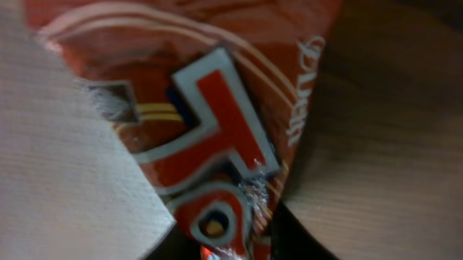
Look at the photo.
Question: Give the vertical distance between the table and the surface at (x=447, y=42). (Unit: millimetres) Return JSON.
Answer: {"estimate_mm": 0}

